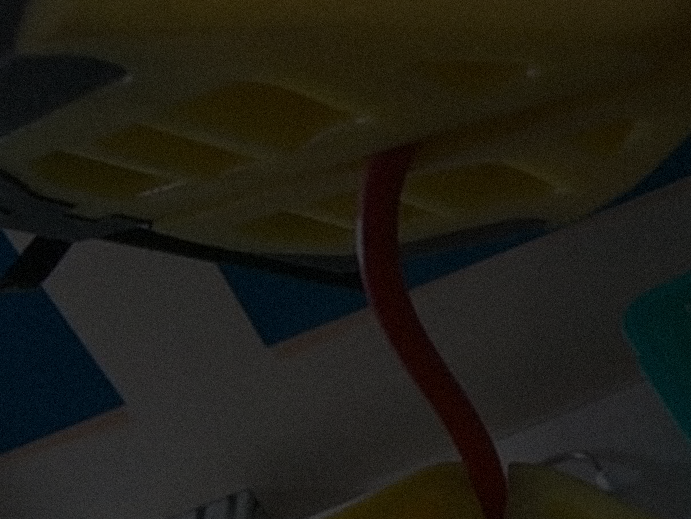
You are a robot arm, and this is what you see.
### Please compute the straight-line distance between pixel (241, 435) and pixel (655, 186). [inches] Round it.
About 16 inches.

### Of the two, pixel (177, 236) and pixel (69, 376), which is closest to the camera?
Pixel (177, 236).

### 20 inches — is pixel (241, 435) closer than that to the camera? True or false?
False.

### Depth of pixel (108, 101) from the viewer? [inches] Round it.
About 2 inches.

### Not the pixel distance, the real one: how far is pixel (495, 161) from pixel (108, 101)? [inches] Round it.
About 1 inch.

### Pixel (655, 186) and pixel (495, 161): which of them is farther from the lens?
Pixel (655, 186).

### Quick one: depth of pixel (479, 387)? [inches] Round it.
About 31 inches.

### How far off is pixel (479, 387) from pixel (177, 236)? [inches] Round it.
About 28 inches.

